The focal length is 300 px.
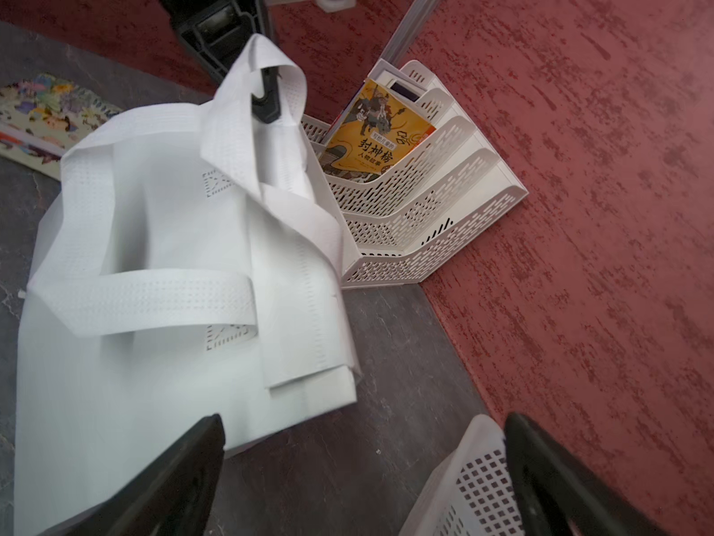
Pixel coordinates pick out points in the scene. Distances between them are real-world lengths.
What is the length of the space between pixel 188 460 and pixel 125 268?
14.1cm

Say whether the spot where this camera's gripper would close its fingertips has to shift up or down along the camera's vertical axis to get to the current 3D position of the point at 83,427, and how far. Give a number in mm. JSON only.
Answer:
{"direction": "down", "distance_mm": 28}

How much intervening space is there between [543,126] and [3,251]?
727 millimetres

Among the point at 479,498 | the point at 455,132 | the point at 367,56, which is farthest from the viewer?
the point at 367,56

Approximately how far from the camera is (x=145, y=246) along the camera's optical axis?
0.623ft

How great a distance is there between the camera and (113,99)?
443mm

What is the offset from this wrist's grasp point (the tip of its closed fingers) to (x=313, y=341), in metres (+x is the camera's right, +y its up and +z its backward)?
(-0.022, 0.016, -0.049)

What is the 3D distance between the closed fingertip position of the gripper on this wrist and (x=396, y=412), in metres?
0.38

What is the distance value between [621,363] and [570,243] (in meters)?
0.18

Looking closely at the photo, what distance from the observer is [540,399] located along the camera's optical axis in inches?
21.14

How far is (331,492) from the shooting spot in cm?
33.3

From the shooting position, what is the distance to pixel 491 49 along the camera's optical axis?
57.7 cm

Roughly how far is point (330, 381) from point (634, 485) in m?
0.59

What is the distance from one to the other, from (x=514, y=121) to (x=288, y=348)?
0.60 m

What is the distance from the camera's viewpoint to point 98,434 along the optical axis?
0.510 feet

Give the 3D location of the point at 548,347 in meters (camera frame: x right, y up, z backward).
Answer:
(0.336, -0.129, -0.525)

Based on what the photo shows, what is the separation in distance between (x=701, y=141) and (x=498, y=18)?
38.9 centimetres

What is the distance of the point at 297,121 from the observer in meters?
0.23

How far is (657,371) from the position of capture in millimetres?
428

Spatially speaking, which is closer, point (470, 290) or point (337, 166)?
point (337, 166)

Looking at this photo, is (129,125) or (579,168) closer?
(129,125)

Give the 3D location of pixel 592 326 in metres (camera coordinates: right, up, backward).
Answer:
(0.378, -0.087, -0.479)

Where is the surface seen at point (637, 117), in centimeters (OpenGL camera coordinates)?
(41.1, 20.5, -43.1)

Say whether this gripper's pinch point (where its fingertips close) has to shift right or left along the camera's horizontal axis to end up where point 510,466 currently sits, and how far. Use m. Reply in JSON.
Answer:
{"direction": "right", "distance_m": 0.046}

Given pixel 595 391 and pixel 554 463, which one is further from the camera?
pixel 595 391

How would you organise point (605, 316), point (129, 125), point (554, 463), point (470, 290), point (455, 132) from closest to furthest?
point (554, 463), point (129, 125), point (605, 316), point (455, 132), point (470, 290)

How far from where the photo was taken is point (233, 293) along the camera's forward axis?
15.1 centimetres
